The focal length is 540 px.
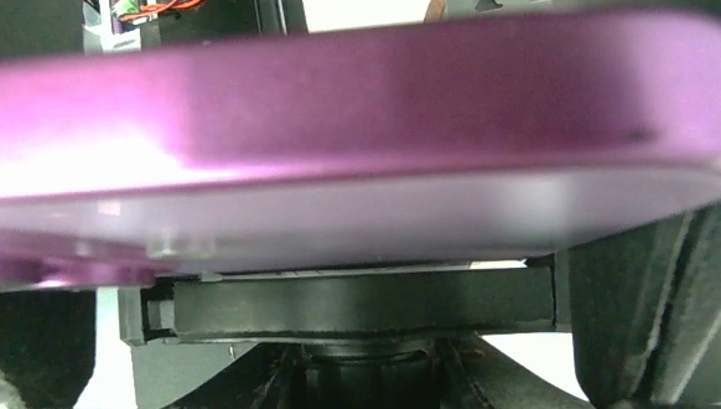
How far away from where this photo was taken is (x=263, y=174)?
0.035 m

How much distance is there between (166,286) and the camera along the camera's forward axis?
0.098 m

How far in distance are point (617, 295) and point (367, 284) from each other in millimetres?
42

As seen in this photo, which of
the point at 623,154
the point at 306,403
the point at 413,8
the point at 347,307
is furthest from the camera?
the point at 413,8

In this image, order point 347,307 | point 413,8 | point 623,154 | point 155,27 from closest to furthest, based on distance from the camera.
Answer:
point 623,154
point 347,307
point 413,8
point 155,27

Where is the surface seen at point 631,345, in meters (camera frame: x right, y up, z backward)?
(0.032, -0.017, -0.061)

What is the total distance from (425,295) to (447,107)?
0.063 m

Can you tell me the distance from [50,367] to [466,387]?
6.2 centimetres

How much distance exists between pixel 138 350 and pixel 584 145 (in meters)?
0.346

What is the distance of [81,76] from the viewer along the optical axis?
0.036 metres

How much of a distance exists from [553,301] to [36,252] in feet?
0.244

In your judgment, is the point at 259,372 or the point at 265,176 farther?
the point at 259,372

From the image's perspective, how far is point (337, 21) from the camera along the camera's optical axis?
1.168 ft

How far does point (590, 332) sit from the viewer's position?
73mm

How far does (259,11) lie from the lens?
0.368m

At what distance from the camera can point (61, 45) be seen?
0.085 m

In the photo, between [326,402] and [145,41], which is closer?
[326,402]

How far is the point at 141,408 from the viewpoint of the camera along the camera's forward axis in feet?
1.058

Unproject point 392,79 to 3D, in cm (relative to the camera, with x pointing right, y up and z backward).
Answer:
(0.2, 0.8, -3.4)

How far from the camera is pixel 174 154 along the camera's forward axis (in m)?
0.035

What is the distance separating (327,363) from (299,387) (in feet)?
0.035

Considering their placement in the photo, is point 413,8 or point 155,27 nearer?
point 413,8

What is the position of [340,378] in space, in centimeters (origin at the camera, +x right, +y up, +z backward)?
(-0.3, -2.8, -8.4)
